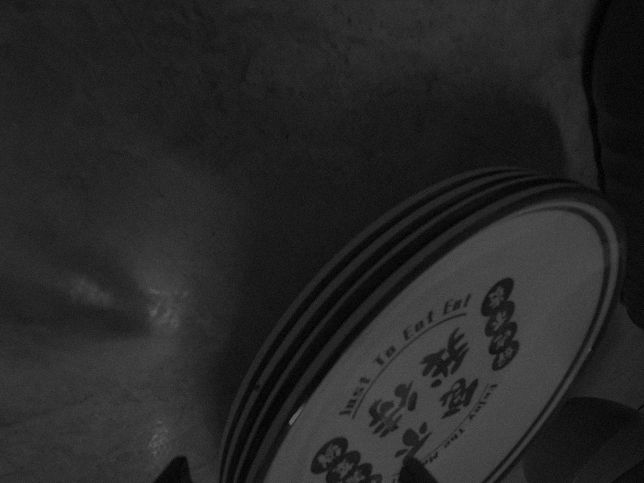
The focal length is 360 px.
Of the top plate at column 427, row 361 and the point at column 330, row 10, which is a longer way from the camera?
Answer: Seen from the camera, of the top plate at column 427, row 361 and the point at column 330, row 10 the further one is the top plate at column 427, row 361.
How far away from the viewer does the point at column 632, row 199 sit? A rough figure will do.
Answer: The distance from the camera to the point at column 632, row 199 is 20 cm.
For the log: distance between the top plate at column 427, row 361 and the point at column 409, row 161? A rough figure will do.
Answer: The vector from the top plate at column 427, row 361 to the point at column 409, row 161 has a length of 8 cm.
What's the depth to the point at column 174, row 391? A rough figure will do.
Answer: Looking through the camera, the point at column 174, row 391 is about 12 cm away.
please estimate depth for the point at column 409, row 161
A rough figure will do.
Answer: The distance from the camera to the point at column 409, row 161 comes out to 14 cm.
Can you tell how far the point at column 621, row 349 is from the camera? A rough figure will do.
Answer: Looking through the camera, the point at column 621, row 349 is about 41 cm away.
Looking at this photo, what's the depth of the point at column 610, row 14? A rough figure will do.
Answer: The scene depth at the point at column 610, row 14 is 15 cm.
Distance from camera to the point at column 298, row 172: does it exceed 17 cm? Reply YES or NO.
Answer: NO
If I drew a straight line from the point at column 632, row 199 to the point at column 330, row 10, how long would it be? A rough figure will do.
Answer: The vector from the point at column 632, row 199 to the point at column 330, row 10 has a length of 18 cm.
